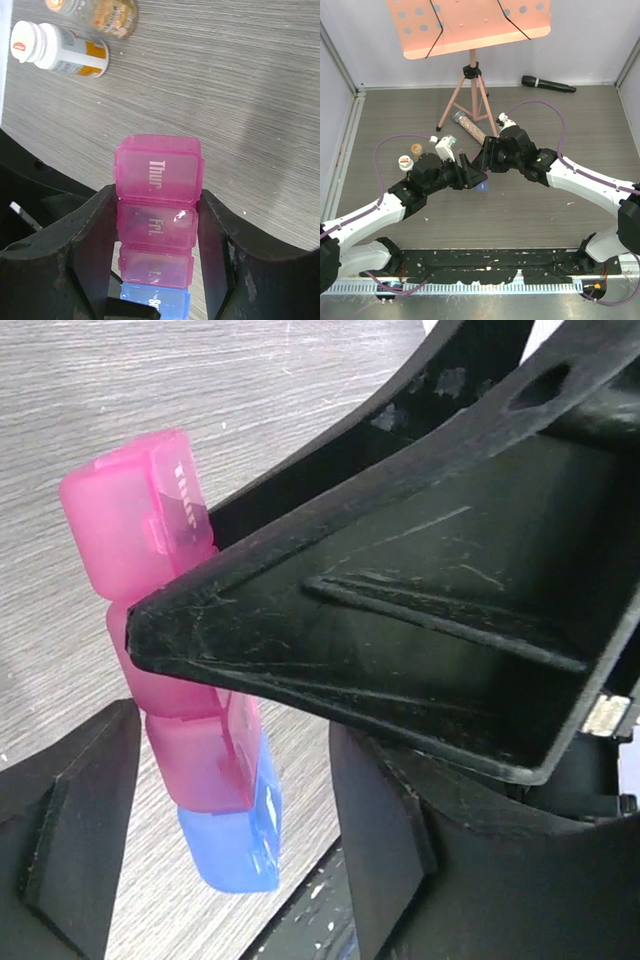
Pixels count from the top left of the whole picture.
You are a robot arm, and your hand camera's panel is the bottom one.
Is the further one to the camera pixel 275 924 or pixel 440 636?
pixel 275 924

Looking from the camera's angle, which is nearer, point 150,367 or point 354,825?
point 354,825

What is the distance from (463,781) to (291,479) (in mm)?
83

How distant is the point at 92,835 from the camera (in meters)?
0.098

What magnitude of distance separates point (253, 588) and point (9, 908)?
0.062m

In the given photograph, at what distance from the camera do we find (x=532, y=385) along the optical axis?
90 millimetres

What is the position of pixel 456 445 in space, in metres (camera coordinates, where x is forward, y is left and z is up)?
(0.091, -0.021, 0.030)

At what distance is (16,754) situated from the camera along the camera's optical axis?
242 millimetres

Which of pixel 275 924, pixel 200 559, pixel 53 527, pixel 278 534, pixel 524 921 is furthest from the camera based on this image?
pixel 275 924

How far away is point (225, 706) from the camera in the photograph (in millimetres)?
125

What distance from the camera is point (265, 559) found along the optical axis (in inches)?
3.92

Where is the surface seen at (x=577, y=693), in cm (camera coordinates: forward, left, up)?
(10.3, -4.3, -0.9)

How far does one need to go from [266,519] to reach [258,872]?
0.292 ft

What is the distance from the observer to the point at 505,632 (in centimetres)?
10.4

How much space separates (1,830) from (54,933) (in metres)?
0.026

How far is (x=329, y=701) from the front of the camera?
0.362 feet

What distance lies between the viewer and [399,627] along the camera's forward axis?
10.8 centimetres
